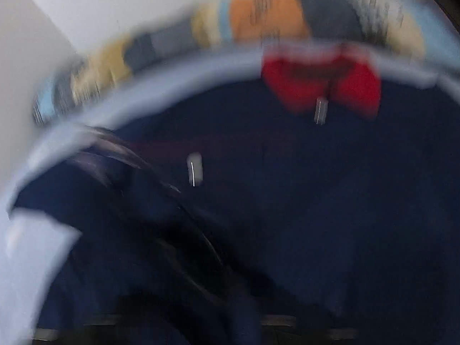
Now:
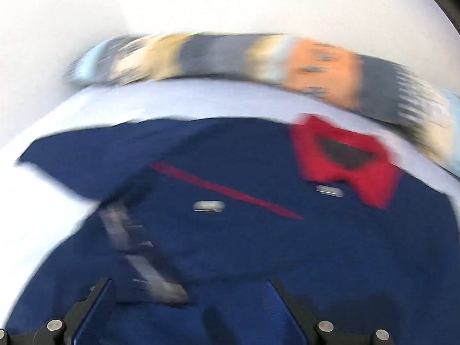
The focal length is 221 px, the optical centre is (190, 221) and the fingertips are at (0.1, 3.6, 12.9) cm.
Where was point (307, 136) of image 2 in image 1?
[276, 70]
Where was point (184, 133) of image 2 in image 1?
[157, 120]
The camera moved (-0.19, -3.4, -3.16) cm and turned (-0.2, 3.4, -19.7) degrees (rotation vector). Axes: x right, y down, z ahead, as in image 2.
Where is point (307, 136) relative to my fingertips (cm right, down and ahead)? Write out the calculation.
Same point in image 1: (276, 70)
Lens distortion: too large to triangulate
Depth ≈ 26.4 cm
Right of the camera ≈ 16.7 cm
Down from the camera ≈ -12.1 cm
Offset = (right, down, depth) - fingertips = (16.7, -12.1, 26.4) - (0.1, 3.6, 12.9) = (16.6, -15.7, 13.5) cm
Between the fingers? no
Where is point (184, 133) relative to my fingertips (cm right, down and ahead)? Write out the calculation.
Same point in image 1: (157, 120)
Lens distortion: too large to triangulate
Depth ≈ 30.3 cm
Right of the camera ≈ -0.9 cm
Down from the camera ≈ -12.8 cm
Offset = (right, down, depth) - fingertips = (-0.9, -12.8, 30.3) - (0.1, 3.6, 12.9) = (-1.0, -16.4, 17.4) cm
Between the fingers? no
